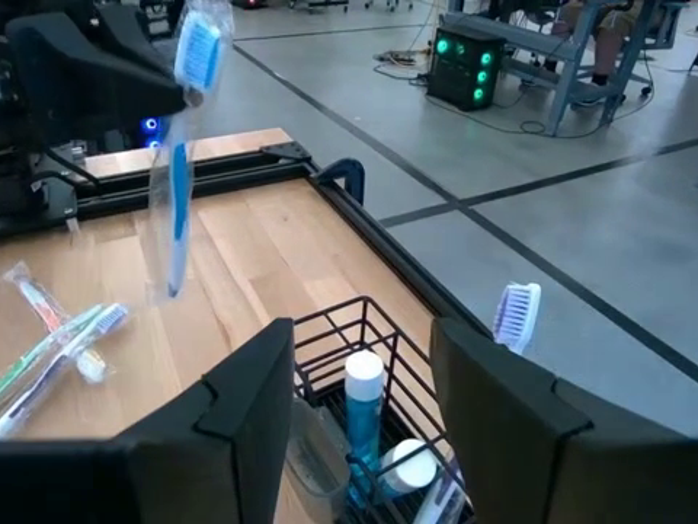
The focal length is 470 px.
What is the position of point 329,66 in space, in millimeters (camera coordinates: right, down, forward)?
(-182, -1754, 4200)

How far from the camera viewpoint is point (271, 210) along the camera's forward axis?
60.6cm

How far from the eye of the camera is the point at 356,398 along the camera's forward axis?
281 mm

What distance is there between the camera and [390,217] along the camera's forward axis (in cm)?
220.8

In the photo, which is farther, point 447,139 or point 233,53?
point 233,53

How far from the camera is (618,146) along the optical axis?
9.920 ft

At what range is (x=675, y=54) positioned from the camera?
186.01 inches

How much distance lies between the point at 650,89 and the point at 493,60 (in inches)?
64.60

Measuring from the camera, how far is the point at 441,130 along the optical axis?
3.11m

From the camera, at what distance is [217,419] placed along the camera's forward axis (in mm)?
61

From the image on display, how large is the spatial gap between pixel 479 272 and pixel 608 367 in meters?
0.56

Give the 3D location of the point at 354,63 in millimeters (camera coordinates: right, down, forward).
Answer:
(41, -1827, 4321)

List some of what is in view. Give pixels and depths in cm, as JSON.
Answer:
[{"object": "plastic-wrapped blue toothbrush", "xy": [181, 153], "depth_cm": 23.4}, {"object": "upright toothbrush", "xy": [515, 315], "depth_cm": 23.1}, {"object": "teal tube", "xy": [362, 405], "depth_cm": 28.3}]

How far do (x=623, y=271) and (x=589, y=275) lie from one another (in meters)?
0.15

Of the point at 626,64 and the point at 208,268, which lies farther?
the point at 626,64

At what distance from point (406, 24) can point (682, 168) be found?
11.736ft

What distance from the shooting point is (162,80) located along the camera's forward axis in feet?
0.70

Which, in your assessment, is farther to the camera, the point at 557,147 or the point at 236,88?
the point at 236,88
